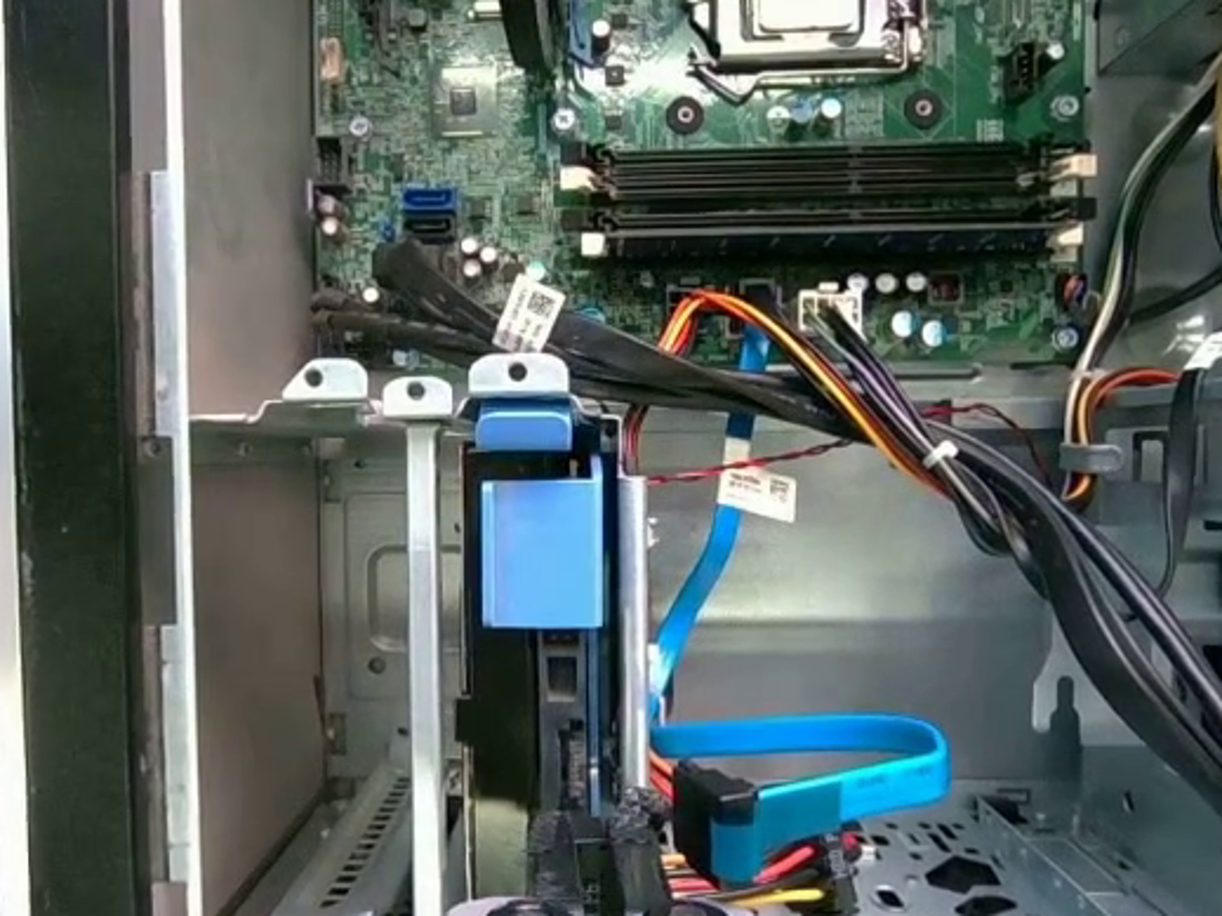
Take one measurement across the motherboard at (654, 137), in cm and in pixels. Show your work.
Real size ~ 24.0 cm
Opposite edges: (319, 137), (1084, 137)
Size in pixels = 1084 - 319 = 765 px
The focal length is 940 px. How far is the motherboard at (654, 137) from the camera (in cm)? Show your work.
Depth = focal length * real size / size in pixels = 940 * 24.0 / 765 = 29.5 cm
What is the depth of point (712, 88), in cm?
29.5
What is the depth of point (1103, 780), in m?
0.288
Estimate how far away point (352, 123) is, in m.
0.301
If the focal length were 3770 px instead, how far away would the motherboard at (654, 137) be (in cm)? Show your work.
Depth = focal length * real size / size in pixels = 3770 * 24.0 / 765 = 118.3 cm
